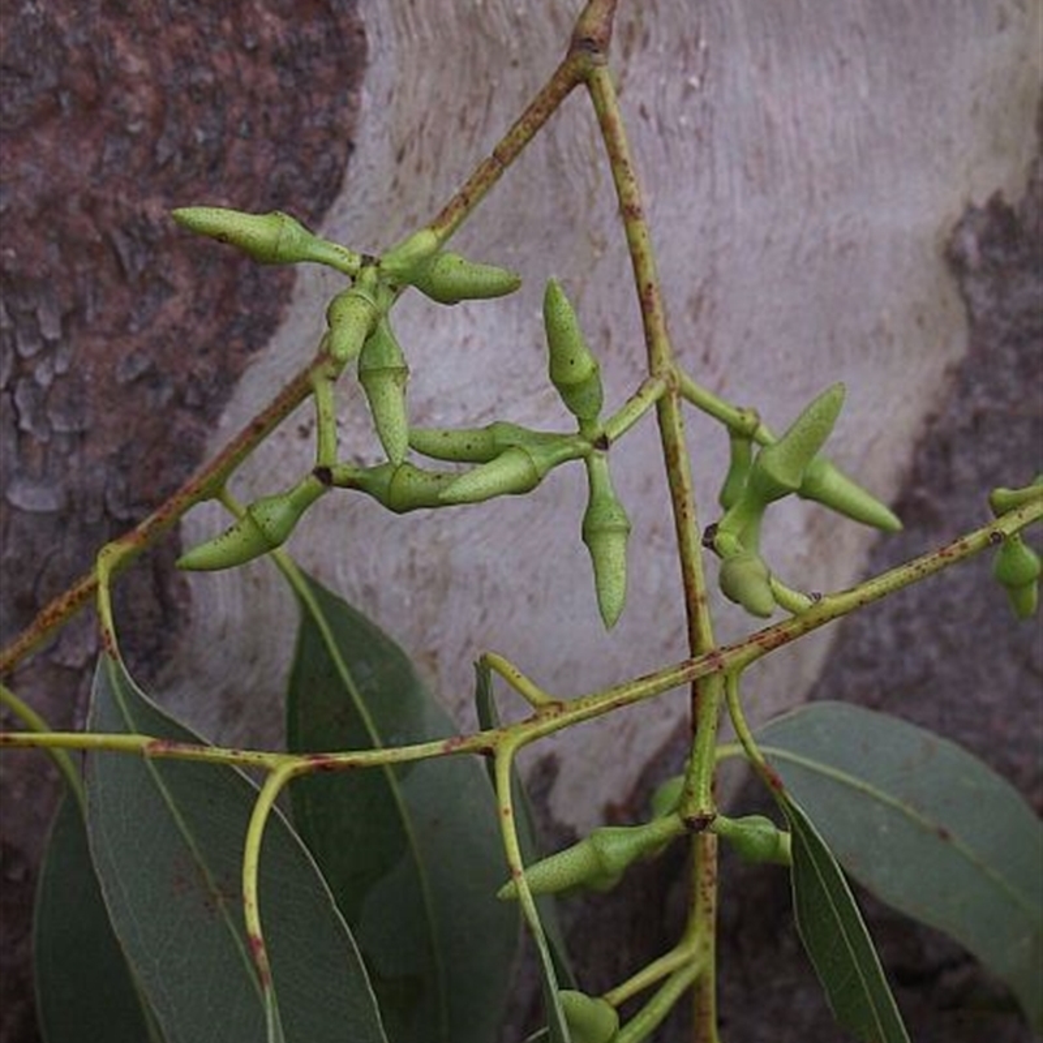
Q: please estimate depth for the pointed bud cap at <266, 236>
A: From where the picture was taken, the pointed bud cap at <266, 236> is about 29.4cm away.
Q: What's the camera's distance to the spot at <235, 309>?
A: The spot at <235, 309> appears at a camera distance of 37.1cm.
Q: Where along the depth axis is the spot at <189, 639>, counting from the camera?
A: The distance from the camera to the spot at <189, 639> comes out to 38.1cm.
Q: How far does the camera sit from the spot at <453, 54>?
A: The picture puts the spot at <453, 54> at a depth of 37.6cm.
